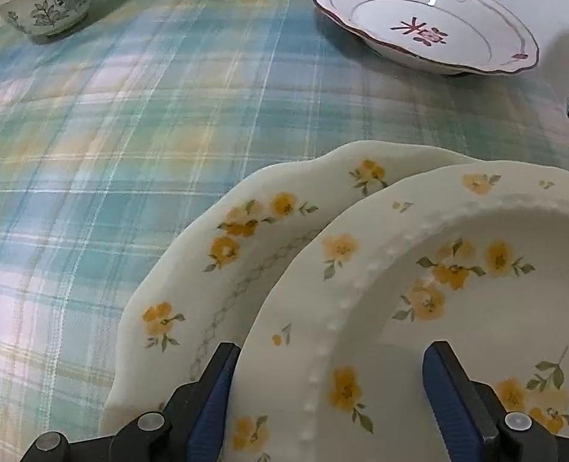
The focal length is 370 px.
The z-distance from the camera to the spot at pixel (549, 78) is 54.3 cm.
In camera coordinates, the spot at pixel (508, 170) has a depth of 12.3 cm.
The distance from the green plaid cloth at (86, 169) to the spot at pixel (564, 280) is 23.8 cm.
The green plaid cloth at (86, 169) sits 18.7 cm from the camera.
